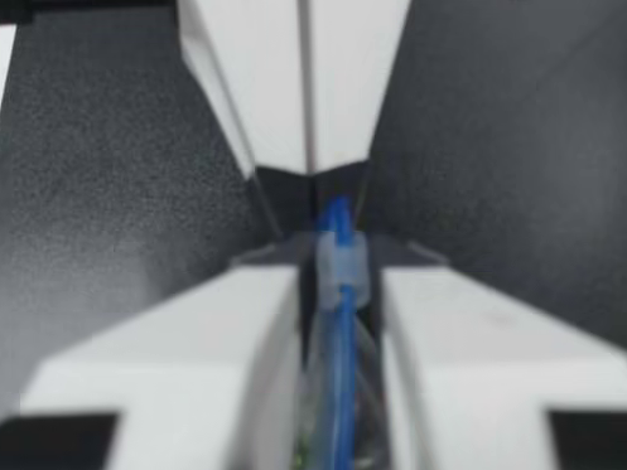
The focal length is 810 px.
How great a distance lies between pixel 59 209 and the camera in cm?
37.2

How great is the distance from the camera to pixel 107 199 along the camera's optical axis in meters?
0.373

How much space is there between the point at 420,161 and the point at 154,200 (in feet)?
0.420

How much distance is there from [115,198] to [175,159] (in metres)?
0.033

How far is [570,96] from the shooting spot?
408 millimetres

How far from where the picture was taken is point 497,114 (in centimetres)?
40.2

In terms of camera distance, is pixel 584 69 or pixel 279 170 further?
pixel 584 69

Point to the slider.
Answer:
[337,262]

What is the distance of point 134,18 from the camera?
41.6 centimetres

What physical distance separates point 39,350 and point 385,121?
193 millimetres

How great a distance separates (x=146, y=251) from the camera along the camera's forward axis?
367mm

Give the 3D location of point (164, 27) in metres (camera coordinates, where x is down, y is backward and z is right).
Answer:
(-0.107, -0.414, -0.077)

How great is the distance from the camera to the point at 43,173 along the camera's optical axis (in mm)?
376

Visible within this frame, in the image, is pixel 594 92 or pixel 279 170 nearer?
pixel 279 170

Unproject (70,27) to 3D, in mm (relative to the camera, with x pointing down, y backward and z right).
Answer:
(-107, -413, -125)

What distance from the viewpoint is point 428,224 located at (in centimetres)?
37.7

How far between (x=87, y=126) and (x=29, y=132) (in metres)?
0.027

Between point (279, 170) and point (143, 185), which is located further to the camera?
point (143, 185)
